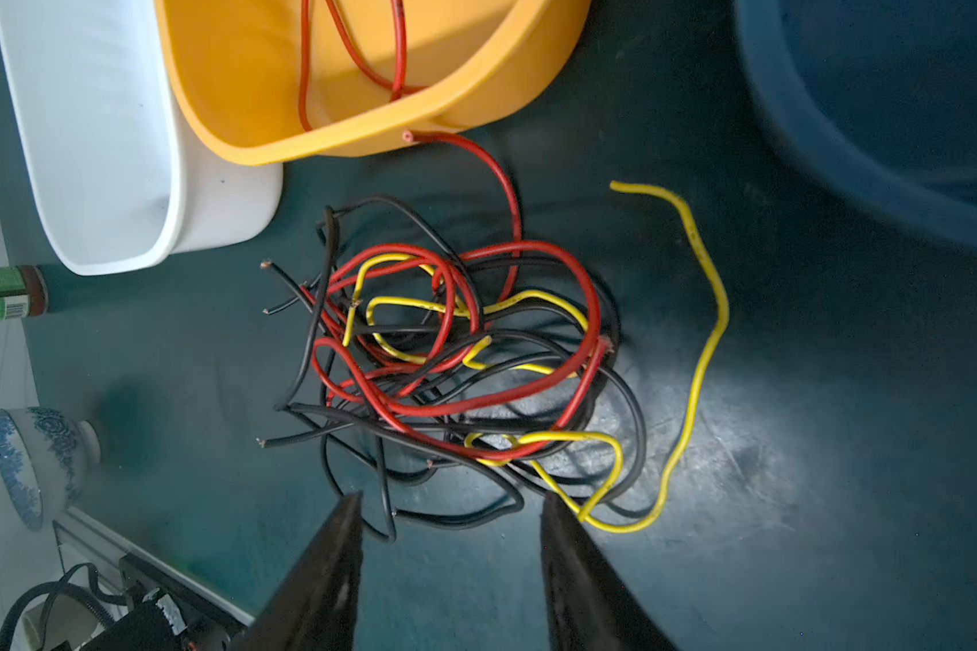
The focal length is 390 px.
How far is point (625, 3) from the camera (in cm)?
13.2
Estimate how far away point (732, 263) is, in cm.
12.9
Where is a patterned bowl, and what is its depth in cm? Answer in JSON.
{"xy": [37, 462], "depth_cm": 35.4}
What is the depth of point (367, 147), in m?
0.142
